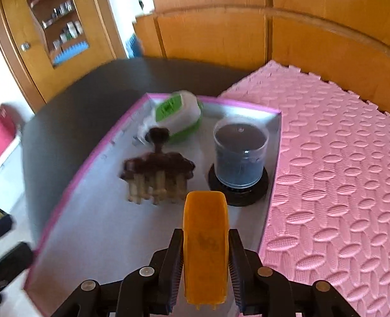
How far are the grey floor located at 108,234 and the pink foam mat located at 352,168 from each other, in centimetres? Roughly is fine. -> About 28 centimeters.
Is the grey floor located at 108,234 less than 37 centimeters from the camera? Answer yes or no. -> Yes.
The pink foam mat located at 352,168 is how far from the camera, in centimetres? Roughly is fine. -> About 18 centimeters.
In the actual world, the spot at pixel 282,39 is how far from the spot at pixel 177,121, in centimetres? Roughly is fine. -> About 33 centimeters.
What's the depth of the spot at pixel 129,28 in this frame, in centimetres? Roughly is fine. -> About 138 centimeters.
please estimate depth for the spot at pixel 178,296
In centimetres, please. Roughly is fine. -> About 12 centimeters.
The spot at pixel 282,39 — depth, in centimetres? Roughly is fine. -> About 33 centimeters.
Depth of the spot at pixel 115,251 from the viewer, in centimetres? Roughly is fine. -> About 15 centimeters.
